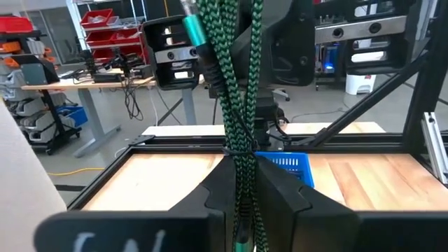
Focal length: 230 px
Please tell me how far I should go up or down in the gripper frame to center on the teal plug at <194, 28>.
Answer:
Up by 61 millimeters.
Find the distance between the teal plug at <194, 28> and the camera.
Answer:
84 millimeters.
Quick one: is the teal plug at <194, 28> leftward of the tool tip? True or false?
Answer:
True.
